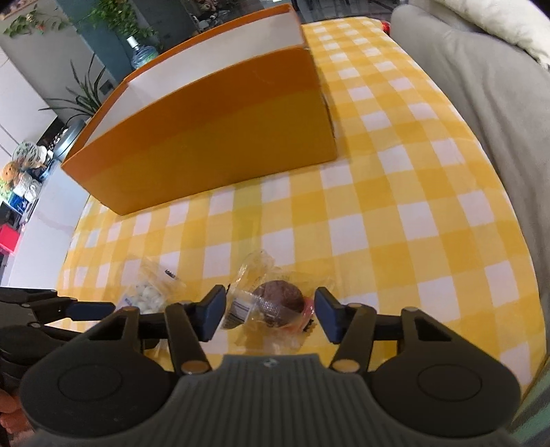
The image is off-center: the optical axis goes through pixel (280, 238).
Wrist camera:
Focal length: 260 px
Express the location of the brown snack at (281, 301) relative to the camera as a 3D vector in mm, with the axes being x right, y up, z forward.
[6, -38, 138]
